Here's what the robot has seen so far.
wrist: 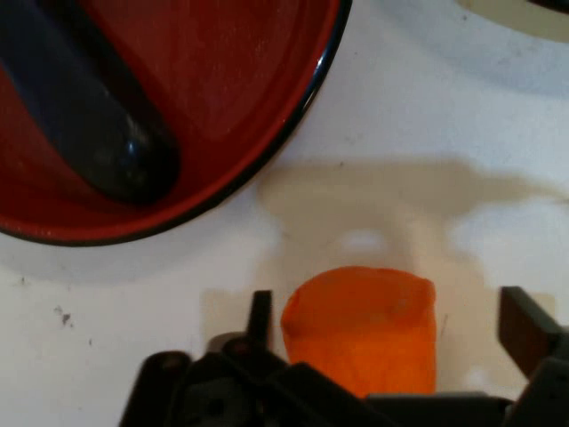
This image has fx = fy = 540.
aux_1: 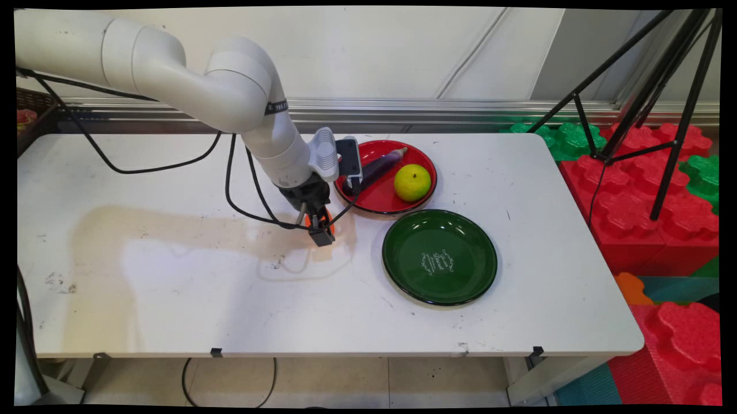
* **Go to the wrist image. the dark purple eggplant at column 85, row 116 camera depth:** 21.8 cm.
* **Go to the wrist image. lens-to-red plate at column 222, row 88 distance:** 24.2 cm.
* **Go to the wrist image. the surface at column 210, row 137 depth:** 24.3 cm.
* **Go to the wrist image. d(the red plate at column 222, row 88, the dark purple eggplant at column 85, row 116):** 6.0 cm.
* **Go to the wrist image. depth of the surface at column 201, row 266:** 25.2 cm.
